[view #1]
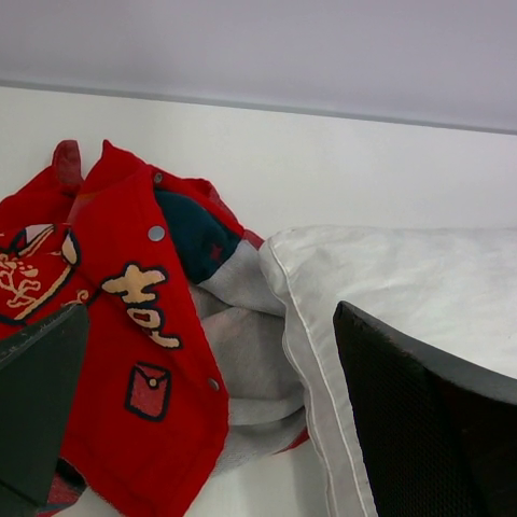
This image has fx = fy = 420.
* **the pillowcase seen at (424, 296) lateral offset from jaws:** 15.0 cm right.
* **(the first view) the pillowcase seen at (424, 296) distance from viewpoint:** 28.7 cm.
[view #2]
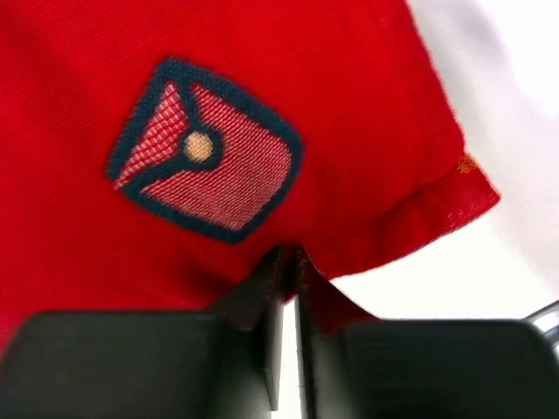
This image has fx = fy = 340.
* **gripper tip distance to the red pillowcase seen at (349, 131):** 5.9 cm.
